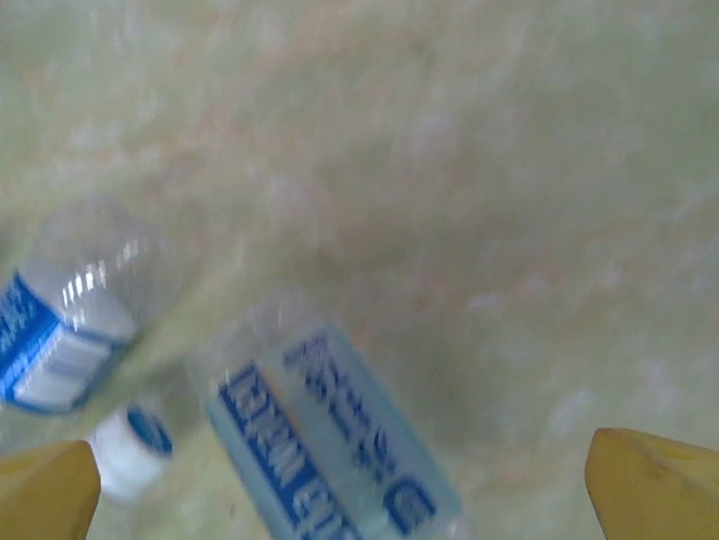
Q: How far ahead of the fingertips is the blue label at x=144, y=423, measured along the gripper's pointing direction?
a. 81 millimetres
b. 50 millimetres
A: a.
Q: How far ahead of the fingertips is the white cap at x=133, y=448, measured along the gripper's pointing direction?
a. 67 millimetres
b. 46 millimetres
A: a.
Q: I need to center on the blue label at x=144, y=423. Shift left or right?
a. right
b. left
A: b.
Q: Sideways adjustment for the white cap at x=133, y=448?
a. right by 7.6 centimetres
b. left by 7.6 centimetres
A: b.
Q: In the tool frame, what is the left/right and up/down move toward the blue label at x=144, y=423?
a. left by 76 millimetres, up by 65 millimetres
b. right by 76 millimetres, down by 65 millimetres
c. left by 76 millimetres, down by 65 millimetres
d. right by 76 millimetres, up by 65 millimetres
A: c.
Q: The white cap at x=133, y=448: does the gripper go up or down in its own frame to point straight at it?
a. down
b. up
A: a.
